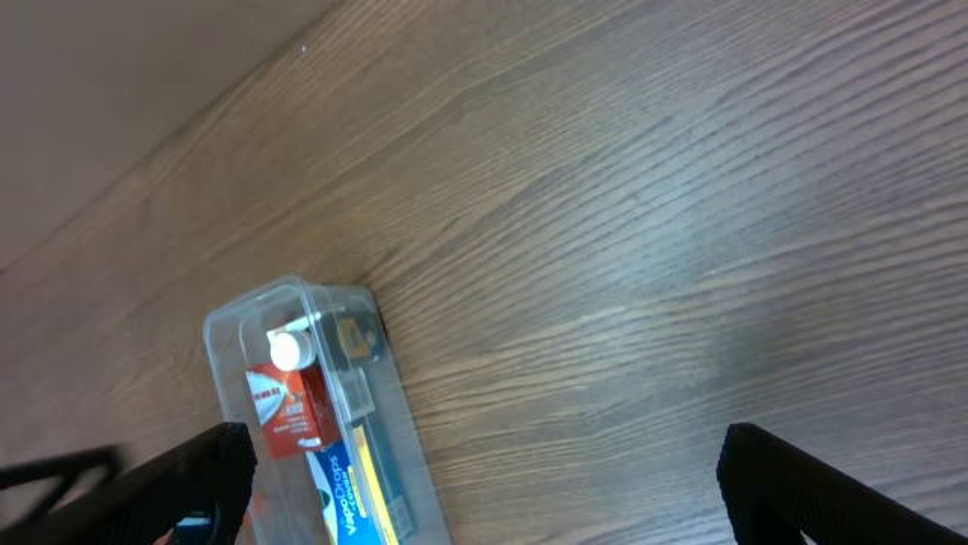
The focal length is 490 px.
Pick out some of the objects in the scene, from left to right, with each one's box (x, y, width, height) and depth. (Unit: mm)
clear plastic bin: [204, 277, 245, 268], 419 mm
red box: [247, 363, 93, 96], 437 mm

